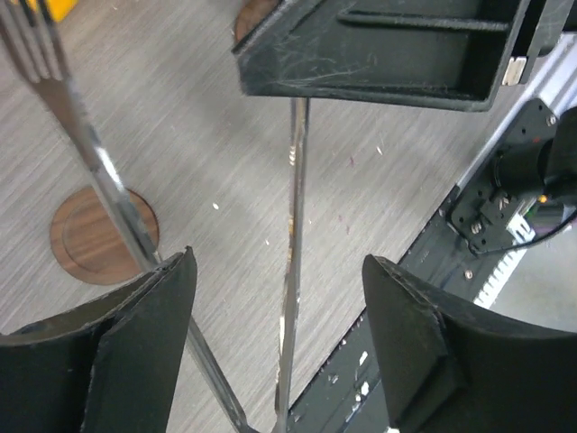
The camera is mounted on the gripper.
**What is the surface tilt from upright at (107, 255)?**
About 89°

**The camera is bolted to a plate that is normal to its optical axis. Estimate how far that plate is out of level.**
About 14°

